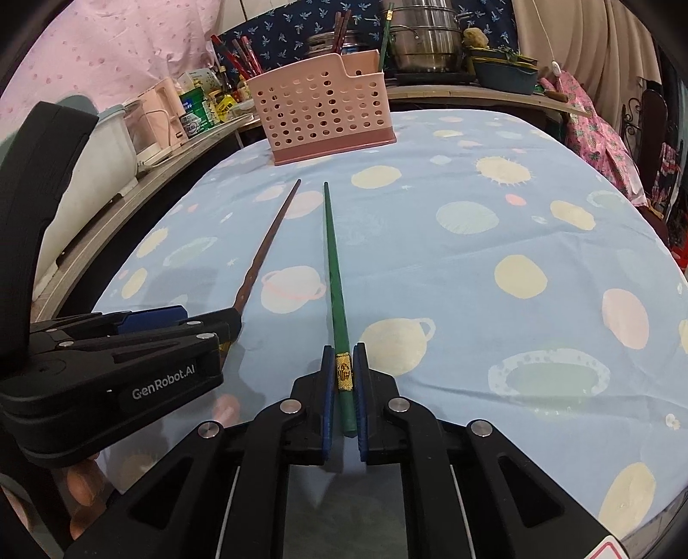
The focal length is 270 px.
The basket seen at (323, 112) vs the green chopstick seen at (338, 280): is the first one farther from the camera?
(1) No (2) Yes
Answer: (2)
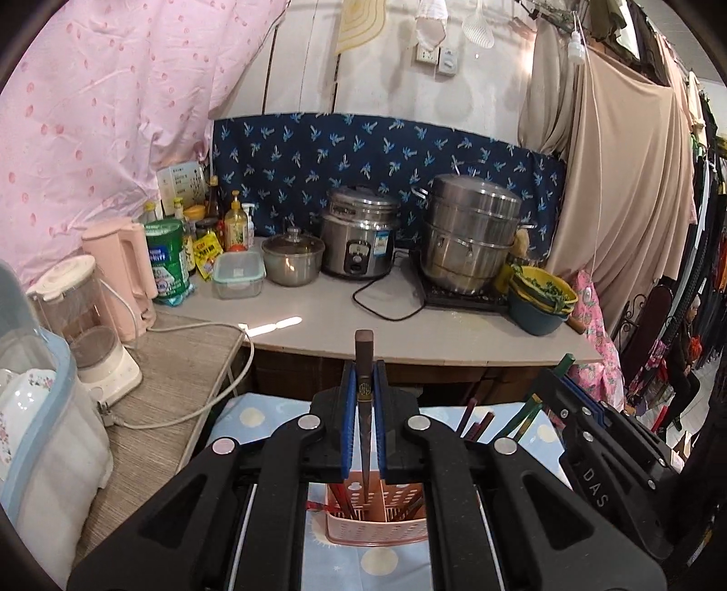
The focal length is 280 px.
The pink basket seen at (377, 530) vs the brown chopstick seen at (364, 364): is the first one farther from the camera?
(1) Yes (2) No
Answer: (1)
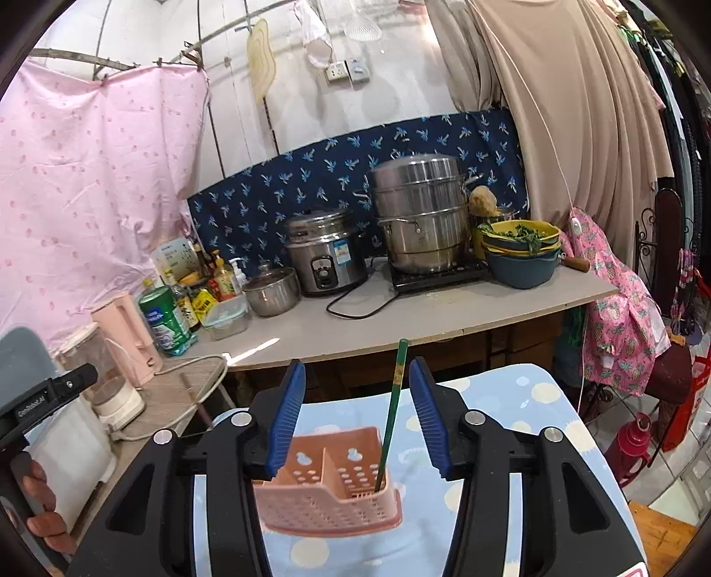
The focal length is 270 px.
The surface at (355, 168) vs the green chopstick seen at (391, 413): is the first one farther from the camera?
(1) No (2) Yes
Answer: (2)
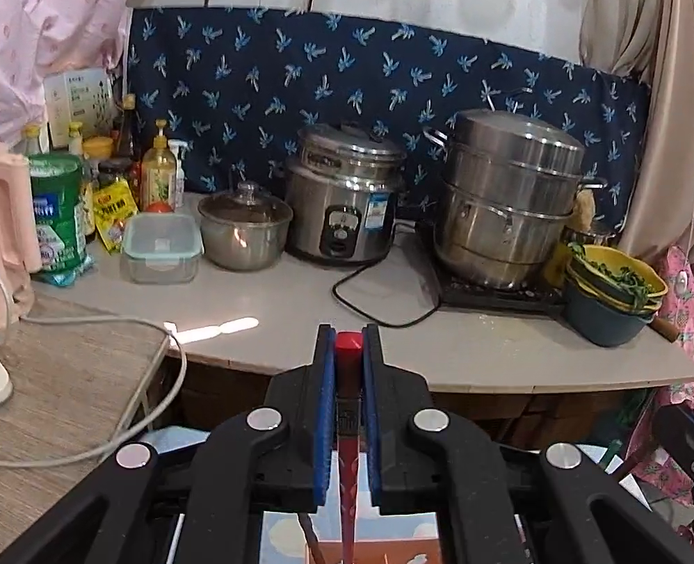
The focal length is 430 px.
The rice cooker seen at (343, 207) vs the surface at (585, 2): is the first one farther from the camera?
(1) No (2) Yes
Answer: (1)
